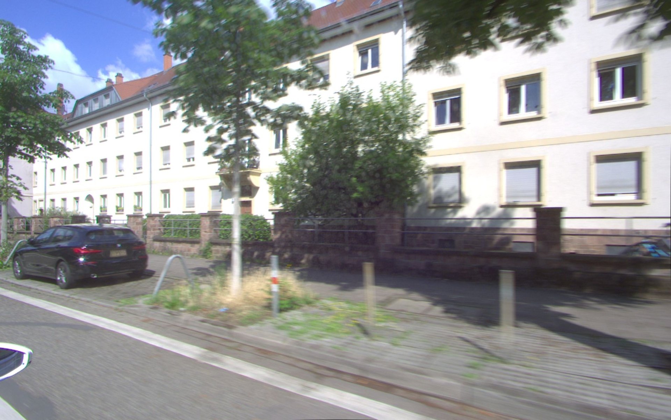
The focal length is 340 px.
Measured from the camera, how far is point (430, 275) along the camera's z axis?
8174 mm

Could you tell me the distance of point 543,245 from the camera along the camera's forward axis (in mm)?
7010

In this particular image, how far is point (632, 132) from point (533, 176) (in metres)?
2.97

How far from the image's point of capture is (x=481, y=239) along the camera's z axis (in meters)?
13.2

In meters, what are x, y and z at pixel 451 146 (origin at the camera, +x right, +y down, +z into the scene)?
(4.68, -2.72, 13.86)

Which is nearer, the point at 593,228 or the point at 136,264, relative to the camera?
the point at 136,264

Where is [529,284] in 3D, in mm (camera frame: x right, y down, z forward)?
(3985, 1345, 7063)

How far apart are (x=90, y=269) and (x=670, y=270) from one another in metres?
11.6

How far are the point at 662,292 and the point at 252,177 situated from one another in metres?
16.8

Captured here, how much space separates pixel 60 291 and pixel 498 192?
13.6 meters

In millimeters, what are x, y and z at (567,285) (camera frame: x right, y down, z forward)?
(4535, 1294, 6711)

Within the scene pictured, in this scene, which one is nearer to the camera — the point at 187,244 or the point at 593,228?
the point at 593,228

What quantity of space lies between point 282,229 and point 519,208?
8641 mm

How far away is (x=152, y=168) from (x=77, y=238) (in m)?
19.5

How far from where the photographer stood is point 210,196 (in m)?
22.0

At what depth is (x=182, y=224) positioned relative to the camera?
566 inches

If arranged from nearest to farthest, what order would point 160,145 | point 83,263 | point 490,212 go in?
point 83,263 → point 490,212 → point 160,145

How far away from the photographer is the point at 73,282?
790cm

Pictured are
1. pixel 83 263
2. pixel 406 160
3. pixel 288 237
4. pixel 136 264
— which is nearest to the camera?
pixel 83 263

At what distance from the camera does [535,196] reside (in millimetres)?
12426

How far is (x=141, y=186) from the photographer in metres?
26.3

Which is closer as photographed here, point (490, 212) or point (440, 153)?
point (490, 212)

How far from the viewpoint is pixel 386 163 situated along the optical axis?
39.1 feet
